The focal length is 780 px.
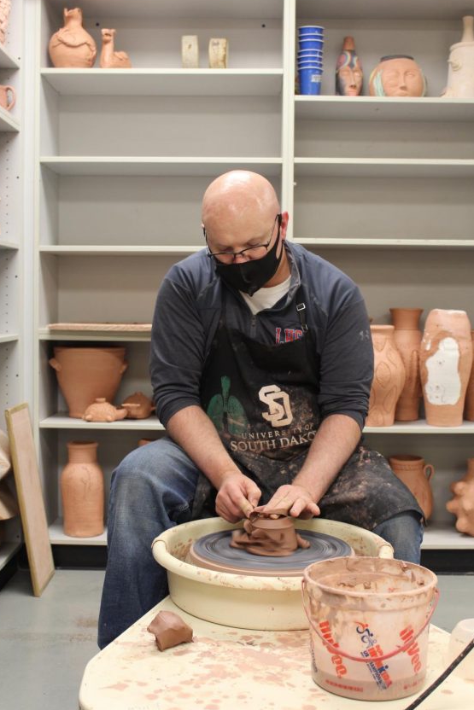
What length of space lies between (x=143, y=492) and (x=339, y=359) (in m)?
0.68

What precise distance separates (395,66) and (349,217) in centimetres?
74

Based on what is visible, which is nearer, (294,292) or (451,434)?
(294,292)

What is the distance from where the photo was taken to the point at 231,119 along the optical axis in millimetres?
3839

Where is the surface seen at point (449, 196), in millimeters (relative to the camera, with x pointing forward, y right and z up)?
(3857, 1063, 792)

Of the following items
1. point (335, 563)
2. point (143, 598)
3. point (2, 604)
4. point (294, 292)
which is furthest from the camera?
point (2, 604)

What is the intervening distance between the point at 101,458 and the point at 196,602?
2.57 m

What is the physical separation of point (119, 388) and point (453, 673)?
2.89m

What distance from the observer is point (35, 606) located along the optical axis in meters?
3.04

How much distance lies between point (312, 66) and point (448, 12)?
77 centimetres

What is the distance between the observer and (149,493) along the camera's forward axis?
6.07 feet

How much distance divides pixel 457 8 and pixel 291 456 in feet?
8.35

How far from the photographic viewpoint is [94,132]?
3854 mm

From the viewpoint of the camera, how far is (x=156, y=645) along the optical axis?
4.34 feet

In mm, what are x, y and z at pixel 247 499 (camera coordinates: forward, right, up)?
(1808, 24, -336)

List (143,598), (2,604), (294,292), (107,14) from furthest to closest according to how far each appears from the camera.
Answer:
(107,14) → (2,604) → (294,292) → (143,598)

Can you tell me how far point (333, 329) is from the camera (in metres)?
2.17

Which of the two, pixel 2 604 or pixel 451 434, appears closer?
pixel 2 604

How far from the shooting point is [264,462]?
2.15 metres

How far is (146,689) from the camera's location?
46.5 inches

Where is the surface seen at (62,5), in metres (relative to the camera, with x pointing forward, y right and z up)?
(3.65, -0.82, 1.65)

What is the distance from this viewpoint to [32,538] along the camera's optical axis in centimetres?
318
